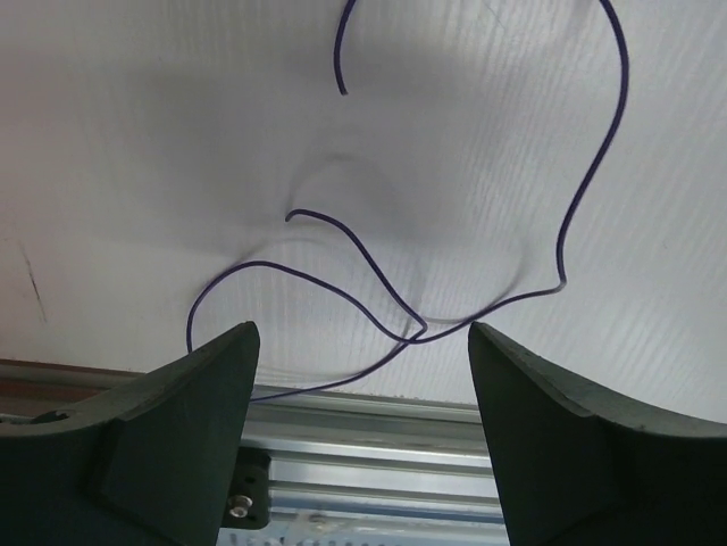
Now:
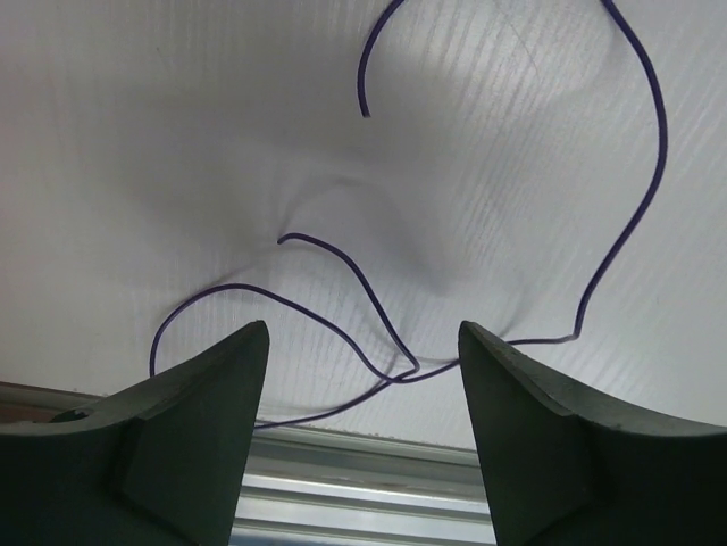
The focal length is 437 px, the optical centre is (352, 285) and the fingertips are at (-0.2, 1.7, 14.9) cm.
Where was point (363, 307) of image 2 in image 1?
[371, 274]
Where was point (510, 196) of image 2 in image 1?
[497, 153]
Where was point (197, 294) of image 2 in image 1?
[221, 273]
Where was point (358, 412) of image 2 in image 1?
[381, 375]
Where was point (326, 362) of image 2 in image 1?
[345, 329]
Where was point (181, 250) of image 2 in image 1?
[202, 235]
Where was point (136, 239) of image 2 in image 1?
[163, 227]
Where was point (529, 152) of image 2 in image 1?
[510, 109]
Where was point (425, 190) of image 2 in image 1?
[413, 158]
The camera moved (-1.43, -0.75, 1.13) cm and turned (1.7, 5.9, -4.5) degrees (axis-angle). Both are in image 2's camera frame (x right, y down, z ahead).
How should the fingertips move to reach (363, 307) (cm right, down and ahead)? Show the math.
Match in image 1: (371, 274)
Lens distortion: small
With the camera's turn undone = (371, 274) rotated by (-1.7, -5.9, 4.5) degrees = (326, 287)
Disparity in x = 326 - 363 = -37 px
Pixels from centre = 326 - 352 = -26 px
Depth = (focal length * move right - pixels from centre * move ahead) / disparity = (437 * (-1.43) - (-26) * 1.13) / (-37) = (-624.91 - (-29.38)) / (-37) = -595.53 / (-37) = 16.1 cm
Right of the camera = (x - centre x) * depth / focal length = (363 - 352) * 16.1 / 437 = 0.4 cm
Down from the camera = (y - centre y) * depth / focal length = (307 - 285) * 16.1 / 437 = 0.8 cm
Offset = (right, down, depth) - fingertips = (0.4, 0.8, 16.1) - (-0.2, 1.7, 14.9) = (0.6, -0.9, 1.2) cm
Would closing now pinch that exact spot? maybe
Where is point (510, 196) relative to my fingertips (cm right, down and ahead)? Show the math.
Match in image 1: (497, 153)
Lens distortion: small
With the camera's turn undone = (497, 153) rotated by (-1.7, -5.9, 4.5) degrees = (457, 180)
Disparity in x = 457 - 510 = -53 px
Pixels from centre = 457 - 352 = 105 px
Depth = (focal length * move right - pixels from centre * move ahead) / disparity = (437 * (-1.43) - 105 * 1.13) / (-53) = (-624.91 - 118.65) / (-53) = -743.56 / (-53) = 14.0 cm
Right of the camera = (x - centre x) * depth / focal length = (510 - 352) * 14.0 / 437 = 5.1 cm
Down from the camera = (y - centre y) * depth / focal length = (196 - 285) * 14.0 / 437 = -2.9 cm
Offset = (right, down, depth) - fingertips = (5.1, -2.9, 14.0) - (-0.2, 1.7, 14.9) = (5.3, -4.6, -0.9) cm
Would closing now pinch that exact spot? no
